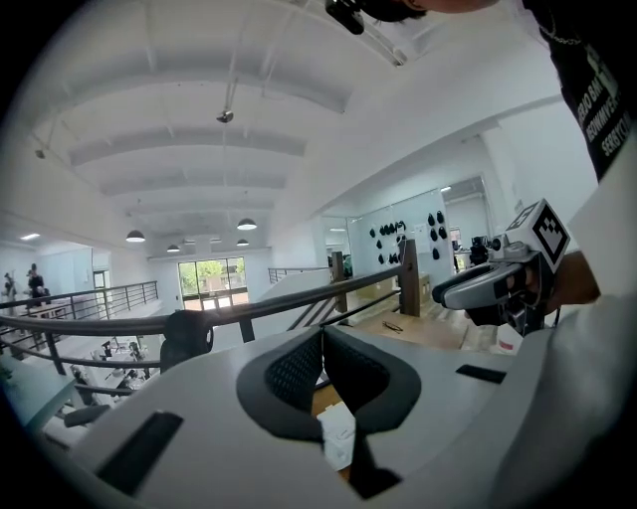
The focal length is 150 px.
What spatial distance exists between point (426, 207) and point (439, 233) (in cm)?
50.8

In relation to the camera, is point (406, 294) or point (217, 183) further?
point (217, 183)

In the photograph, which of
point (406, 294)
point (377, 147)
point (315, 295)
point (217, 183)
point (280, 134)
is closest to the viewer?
point (315, 295)

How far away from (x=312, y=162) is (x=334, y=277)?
2.101 m

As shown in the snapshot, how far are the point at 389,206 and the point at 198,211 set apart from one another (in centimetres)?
455.2

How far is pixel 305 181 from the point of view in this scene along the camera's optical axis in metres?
2.777

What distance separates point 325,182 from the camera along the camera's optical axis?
7.636 ft

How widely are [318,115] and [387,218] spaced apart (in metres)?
2.255

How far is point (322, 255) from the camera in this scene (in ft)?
10.131

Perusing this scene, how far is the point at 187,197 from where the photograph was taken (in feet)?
9.012

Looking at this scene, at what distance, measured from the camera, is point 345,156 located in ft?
6.204

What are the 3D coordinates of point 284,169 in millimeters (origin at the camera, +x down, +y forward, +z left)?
(-1851, 2989, 763)

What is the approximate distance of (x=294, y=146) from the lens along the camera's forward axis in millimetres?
2358

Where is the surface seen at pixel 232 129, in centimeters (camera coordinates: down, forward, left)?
(-183.2, 164.8, 127.4)

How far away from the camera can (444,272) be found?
2068 millimetres

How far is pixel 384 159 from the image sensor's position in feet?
4.824

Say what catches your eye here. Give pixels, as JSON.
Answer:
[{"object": "pack", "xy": [338, 437]}]

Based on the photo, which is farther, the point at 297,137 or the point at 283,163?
the point at 283,163
